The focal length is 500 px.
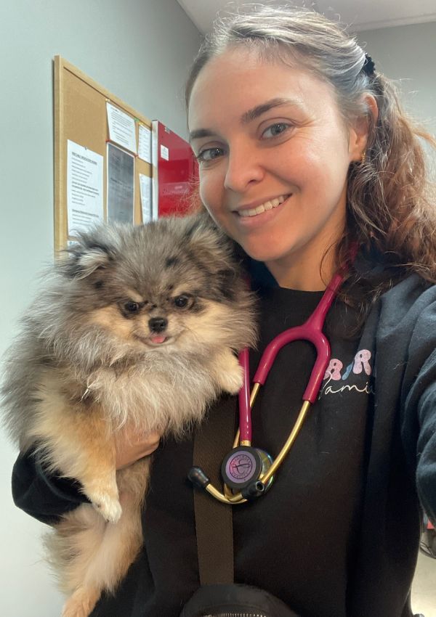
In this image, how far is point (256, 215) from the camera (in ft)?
3.74

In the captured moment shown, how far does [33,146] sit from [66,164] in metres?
0.20

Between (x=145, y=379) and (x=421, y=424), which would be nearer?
(x=421, y=424)

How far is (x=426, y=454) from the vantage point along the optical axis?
65 centimetres

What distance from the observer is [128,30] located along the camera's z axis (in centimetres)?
277

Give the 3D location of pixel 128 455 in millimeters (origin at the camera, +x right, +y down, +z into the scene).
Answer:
(-202, 334, 1139)

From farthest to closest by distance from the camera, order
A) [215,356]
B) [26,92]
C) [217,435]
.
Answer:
1. [26,92]
2. [215,356]
3. [217,435]

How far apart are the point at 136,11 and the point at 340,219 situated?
231 cm

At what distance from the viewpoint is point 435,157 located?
1.46 m

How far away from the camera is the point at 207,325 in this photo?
130 centimetres

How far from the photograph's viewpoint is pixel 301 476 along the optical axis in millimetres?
914

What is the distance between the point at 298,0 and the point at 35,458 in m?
3.58

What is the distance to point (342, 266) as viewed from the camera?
3.80 feet

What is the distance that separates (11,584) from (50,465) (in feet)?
3.80

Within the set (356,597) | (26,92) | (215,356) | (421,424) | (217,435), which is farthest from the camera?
(26,92)

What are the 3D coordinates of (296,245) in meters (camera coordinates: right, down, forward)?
(0.18, -0.14, 1.14)

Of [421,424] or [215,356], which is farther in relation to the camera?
[215,356]

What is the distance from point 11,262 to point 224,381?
1183 millimetres

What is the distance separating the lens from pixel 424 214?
3.81 feet

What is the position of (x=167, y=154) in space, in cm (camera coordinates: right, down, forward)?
(-32, -97, 315)

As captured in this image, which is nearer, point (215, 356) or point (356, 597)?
point (356, 597)

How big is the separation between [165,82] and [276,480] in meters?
2.93

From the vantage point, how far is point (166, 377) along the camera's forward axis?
1.26 meters
